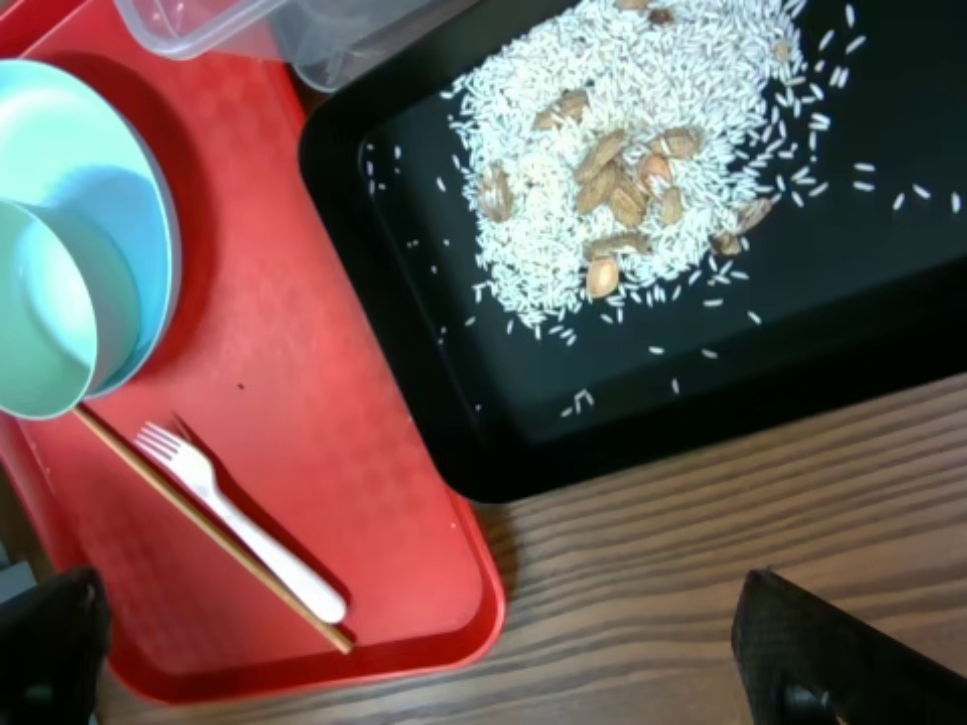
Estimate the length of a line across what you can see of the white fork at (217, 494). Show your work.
Actual size ~ 16.0 cm
Opposite edges: (145, 426), (343, 614)
Apparent size = sqrt((343 - 145)**2 + (614 - 426)**2) = 273 px
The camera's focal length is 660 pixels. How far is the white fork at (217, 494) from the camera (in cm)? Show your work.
Depth = focal length * actual size / apparent size = 660 * 16.0 / 273 = 38.7 cm
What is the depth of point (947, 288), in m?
0.241
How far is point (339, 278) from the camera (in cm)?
32.5
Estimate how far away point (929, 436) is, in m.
0.258
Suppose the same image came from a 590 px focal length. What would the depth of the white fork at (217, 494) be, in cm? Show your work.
Depth = focal length * actual size / apparent size = 590 * 16.0 / 273 = 34.6 cm
